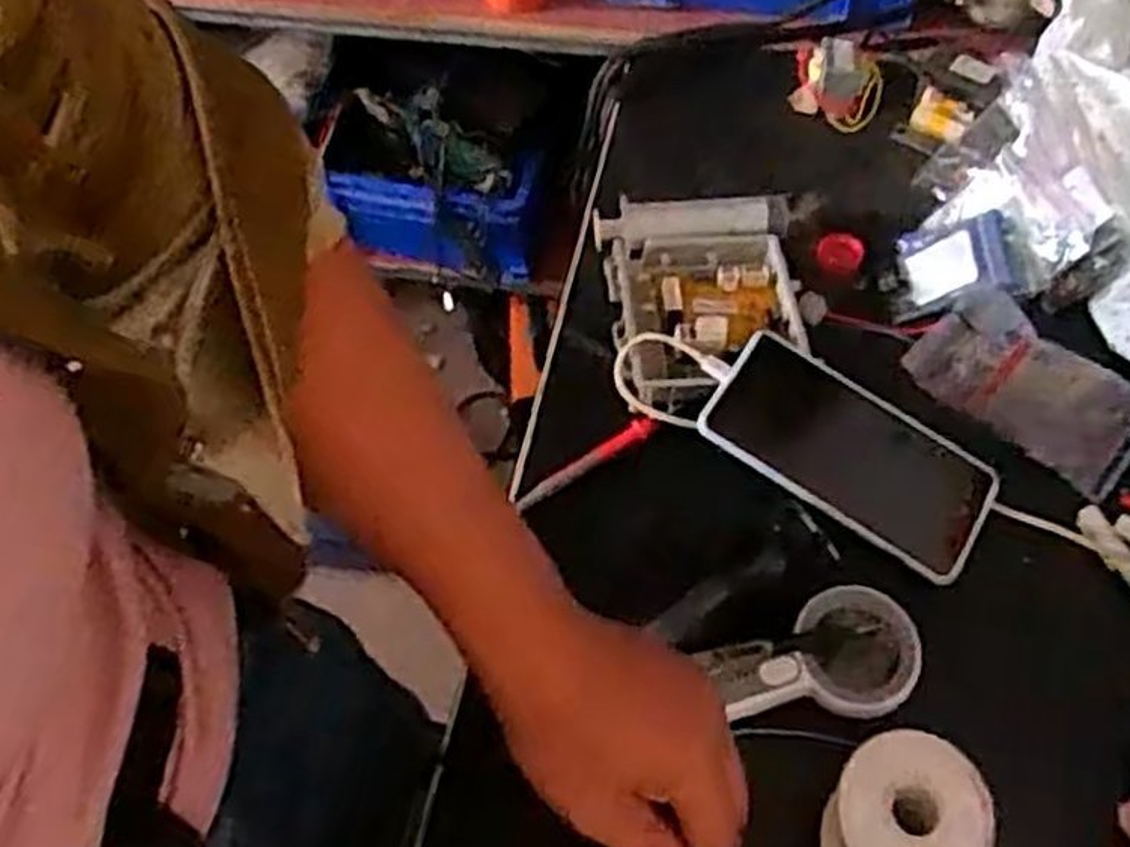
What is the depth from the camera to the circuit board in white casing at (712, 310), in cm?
67.8
